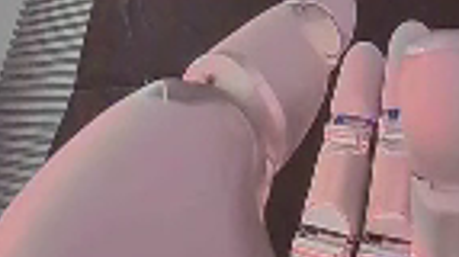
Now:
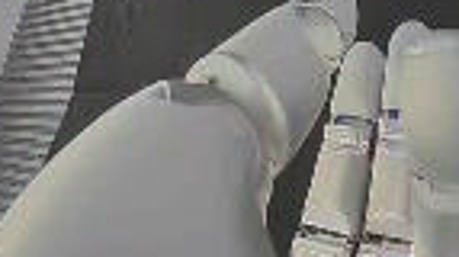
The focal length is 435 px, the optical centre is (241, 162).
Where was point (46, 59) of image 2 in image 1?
[46, 56]
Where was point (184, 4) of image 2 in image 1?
[184, 0]
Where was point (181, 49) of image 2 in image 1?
[180, 45]
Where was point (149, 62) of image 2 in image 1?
[148, 58]
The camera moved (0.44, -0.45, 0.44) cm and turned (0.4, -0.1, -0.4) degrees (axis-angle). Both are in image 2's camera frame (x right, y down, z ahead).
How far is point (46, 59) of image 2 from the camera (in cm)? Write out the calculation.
In image 1: (46, 56)
Lens distortion: too large to triangulate
Depth ≈ 117.0 cm
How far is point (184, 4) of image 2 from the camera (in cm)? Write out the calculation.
In image 1: (184, 0)
Lens distortion: too large to triangulate
Depth ≈ 99.8 cm
